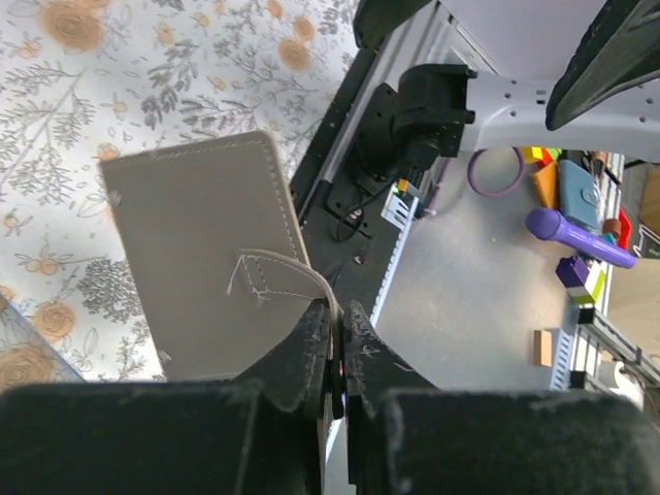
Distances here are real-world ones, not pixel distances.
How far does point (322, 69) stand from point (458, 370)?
0.406 meters

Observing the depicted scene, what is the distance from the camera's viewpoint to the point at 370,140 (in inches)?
19.81

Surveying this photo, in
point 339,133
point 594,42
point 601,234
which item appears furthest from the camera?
point 601,234

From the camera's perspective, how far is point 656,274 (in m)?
1.378

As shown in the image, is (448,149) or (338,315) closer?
(338,315)

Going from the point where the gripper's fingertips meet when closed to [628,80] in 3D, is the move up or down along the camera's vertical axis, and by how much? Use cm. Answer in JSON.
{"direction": "up", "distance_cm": 7.9}

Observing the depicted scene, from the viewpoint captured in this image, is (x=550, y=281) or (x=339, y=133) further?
(x=550, y=281)

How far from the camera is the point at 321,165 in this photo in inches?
19.84

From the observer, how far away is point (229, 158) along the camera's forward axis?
0.509 feet

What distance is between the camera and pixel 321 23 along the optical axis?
1.773 ft

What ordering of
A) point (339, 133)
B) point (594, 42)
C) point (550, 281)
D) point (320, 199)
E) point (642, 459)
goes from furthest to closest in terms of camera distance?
point (550, 281) → point (339, 133) → point (320, 199) → point (594, 42) → point (642, 459)

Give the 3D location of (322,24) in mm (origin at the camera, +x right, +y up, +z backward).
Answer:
(-9, 272, -541)

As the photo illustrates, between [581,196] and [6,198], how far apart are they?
753 mm

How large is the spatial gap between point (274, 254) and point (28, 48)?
347mm

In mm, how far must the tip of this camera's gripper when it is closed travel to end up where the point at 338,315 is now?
18

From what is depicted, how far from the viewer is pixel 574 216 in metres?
0.687

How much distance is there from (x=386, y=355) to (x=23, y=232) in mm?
351

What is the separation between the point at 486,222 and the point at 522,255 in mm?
89

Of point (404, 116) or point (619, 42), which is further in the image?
point (404, 116)

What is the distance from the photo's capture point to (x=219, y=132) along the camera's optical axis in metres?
0.442

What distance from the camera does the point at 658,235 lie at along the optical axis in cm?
281.4

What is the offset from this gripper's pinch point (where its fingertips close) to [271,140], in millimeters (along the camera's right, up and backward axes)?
(-21, 56, 0)

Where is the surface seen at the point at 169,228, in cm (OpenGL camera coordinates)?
(-6.3, 0.7, -17.5)

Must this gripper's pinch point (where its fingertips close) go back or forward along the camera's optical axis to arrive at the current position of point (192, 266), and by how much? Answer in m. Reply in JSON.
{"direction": "forward", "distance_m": 0.028}

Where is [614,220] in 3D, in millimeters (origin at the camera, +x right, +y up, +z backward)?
(527, 51, -802)

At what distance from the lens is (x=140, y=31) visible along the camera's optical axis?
420 millimetres

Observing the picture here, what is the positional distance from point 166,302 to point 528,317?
0.592 meters
